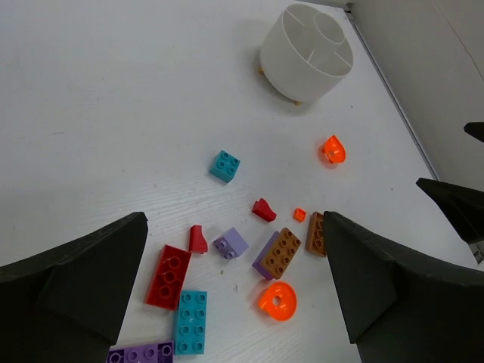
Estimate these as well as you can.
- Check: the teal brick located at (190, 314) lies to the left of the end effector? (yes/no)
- Yes.
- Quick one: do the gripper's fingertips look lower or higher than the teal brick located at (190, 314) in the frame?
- Higher.
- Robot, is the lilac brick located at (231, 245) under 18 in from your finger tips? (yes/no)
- Yes.
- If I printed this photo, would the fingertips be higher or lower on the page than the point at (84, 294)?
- Higher.
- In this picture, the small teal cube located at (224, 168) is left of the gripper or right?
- Left.
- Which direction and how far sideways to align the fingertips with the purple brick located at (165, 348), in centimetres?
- Left 7.5 cm.
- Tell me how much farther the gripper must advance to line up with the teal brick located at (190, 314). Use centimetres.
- 1.1 cm.
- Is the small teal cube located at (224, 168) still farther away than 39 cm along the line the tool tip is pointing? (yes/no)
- No.
